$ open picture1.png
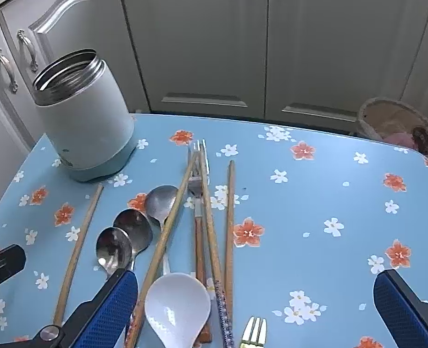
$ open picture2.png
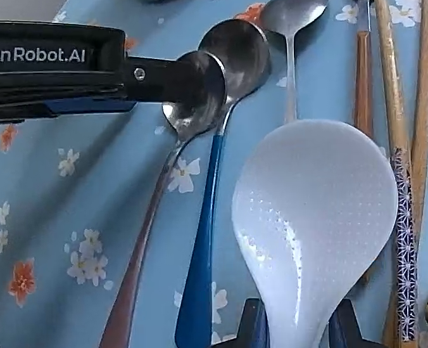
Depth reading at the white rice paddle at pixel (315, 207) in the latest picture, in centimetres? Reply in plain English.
The distance between the lens and the white rice paddle at pixel (315, 207) in the latest picture is 11.8 cm.
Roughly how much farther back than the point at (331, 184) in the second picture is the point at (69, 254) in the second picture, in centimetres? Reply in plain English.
With the point at (331, 184) in the second picture set to zero depth, the point at (69, 254) in the second picture sits at 9.0 cm.
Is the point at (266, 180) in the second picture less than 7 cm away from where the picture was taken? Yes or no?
no
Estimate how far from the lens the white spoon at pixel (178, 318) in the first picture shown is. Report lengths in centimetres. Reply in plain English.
The white spoon at pixel (178, 318) in the first picture shown sits 20.3 cm from the camera.
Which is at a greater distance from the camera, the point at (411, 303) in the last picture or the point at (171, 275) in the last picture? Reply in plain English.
When the point at (411, 303) in the last picture and the point at (171, 275) in the last picture are compared by camera distance, the farther is the point at (171, 275) in the last picture.
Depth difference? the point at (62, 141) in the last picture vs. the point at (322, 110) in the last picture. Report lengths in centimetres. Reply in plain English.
Behind the point at (322, 110) in the last picture, at a greater camera distance, sits the point at (62, 141) in the last picture, by 8.0 cm.
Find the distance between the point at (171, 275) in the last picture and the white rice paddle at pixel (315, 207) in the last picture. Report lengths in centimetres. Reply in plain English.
The segment joining the point at (171, 275) in the last picture and the white rice paddle at pixel (315, 207) in the last picture has a length of 8.3 cm.
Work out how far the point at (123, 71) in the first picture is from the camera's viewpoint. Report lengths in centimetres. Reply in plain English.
In camera coordinates, the point at (123, 71) in the first picture has a depth of 88.4 cm.
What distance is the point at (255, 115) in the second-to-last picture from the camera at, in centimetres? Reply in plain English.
Along the camera's viewing axis, the point at (255, 115) in the second-to-last picture is 102.1 cm out.
